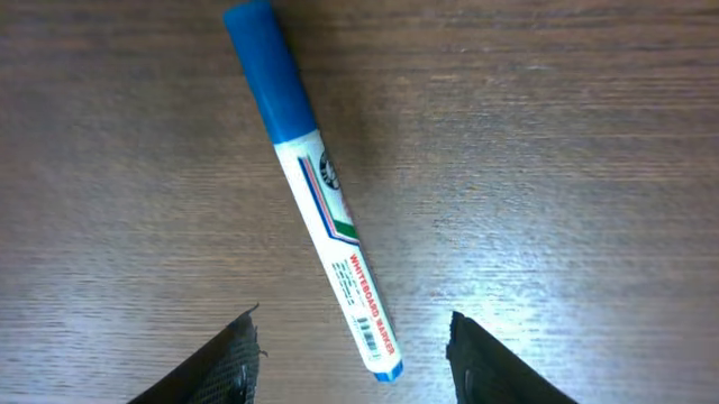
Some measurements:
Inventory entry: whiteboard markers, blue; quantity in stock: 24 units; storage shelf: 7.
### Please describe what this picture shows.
A white whiteboard marker with a blue cap lies on a dark brown wooden surface, with two black gripper fingers visible at the bottom edge.

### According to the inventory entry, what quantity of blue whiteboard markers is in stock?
24 units

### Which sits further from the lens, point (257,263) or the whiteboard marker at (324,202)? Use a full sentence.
Between the whiteboard marker at (324,202) and point (257,263), the one lying at greater depth is point (257,263).

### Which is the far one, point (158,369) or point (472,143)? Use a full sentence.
Comparing point (158,369) with point (472,143), the object at greater depth is point (158,369).

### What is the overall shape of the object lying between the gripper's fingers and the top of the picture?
Long, slender cylinder

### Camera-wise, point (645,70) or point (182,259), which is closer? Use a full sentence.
Of the two, point (645,70) and point (182,259), the one nearest the camera is point (645,70).

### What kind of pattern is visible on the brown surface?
A streaky wood grain

